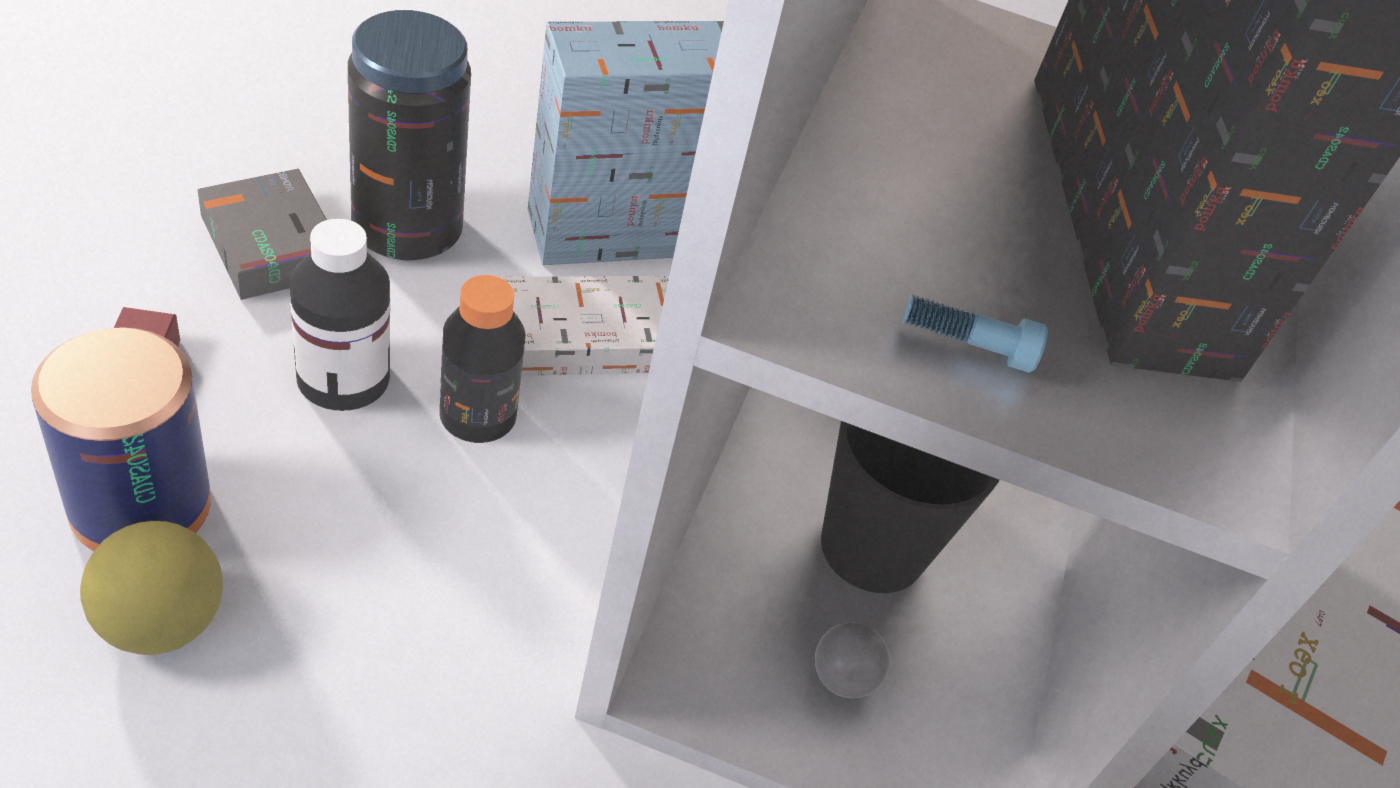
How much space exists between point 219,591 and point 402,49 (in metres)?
0.34

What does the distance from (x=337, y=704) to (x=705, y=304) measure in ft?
1.13

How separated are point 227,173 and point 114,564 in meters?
0.37

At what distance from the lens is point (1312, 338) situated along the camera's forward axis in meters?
0.53

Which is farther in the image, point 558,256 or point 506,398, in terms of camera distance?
point 558,256

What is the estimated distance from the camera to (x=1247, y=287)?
1.583 ft

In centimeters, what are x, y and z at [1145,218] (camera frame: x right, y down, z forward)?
(16.5, -6.5, 49.9)

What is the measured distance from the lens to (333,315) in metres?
0.76

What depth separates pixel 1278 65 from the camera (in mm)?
418

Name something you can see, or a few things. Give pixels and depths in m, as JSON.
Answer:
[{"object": "bottle", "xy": [482, 362], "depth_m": 0.765}]

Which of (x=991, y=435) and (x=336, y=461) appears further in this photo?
(x=336, y=461)

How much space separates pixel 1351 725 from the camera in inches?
28.38

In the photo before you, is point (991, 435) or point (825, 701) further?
point (825, 701)

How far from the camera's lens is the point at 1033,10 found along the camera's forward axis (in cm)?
127.1

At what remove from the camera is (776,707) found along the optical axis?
2.349ft

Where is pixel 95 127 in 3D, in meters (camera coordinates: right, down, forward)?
(-0.423, -0.186, 0.944)

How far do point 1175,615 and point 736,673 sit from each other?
24.7 centimetres

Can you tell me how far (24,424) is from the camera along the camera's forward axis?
2.529 feet
